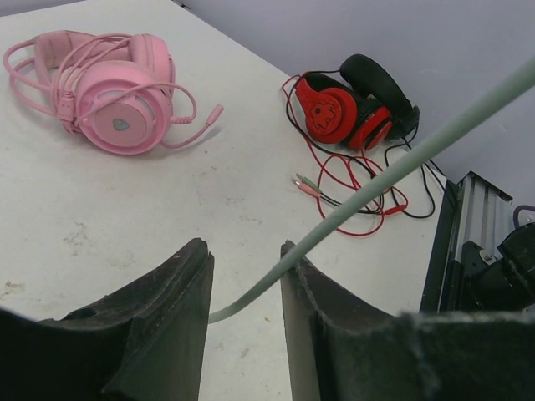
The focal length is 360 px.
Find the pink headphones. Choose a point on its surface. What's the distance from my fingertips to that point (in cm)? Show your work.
Where the fingertips would meet: at (242, 246), depth: about 14.9 cm
Pink headphones: at (115, 66), depth: about 36.9 cm
Forward = object depth - fingertip depth = 36.9 - 14.9 = 22.0 cm
Right of the fingertips: about -13.8 cm
Down from the fingertips: about -15.9 cm
Total distance = sqrt(forward^2 + right^2 + down^2) = sqrt(22.0^2 + (-13.8)^2 + (-15.9)^2) = 30.5 cm
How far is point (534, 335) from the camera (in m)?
0.032
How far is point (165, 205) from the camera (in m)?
0.410
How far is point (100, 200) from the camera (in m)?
0.384
